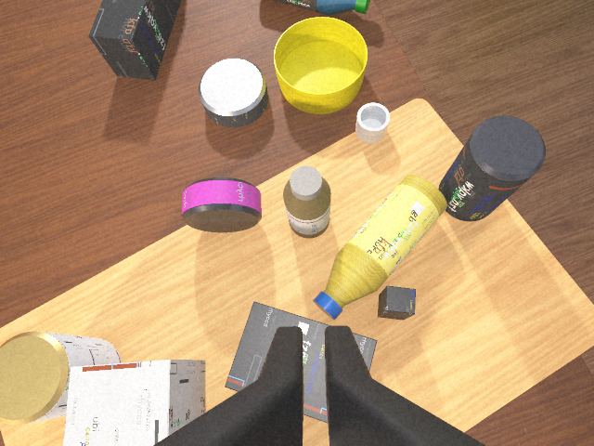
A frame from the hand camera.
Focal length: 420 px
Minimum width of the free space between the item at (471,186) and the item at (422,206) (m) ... 0.009
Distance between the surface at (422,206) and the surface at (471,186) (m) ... 0.051
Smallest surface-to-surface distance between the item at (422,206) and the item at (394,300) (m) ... 0.004
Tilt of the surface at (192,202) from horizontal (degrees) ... 33
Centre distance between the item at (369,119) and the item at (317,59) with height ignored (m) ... 0.101
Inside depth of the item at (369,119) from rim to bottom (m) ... 0.028
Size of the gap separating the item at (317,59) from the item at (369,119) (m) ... 0.025
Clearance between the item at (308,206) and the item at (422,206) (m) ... 0.032
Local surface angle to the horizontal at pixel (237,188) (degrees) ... 33
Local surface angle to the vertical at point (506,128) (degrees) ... 90
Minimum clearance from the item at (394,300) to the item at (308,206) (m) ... 0.093
